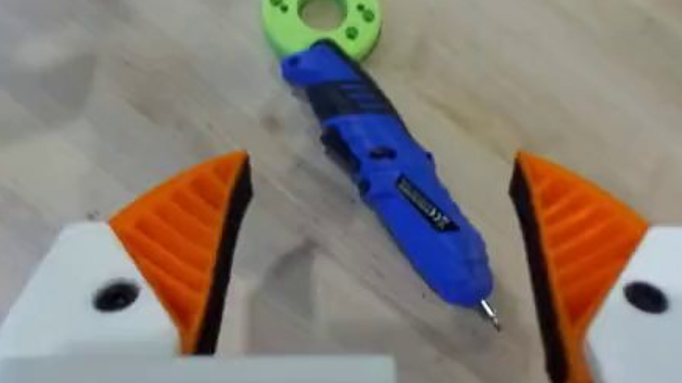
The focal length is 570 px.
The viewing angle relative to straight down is 10 deg.
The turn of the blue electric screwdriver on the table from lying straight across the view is 53 deg.
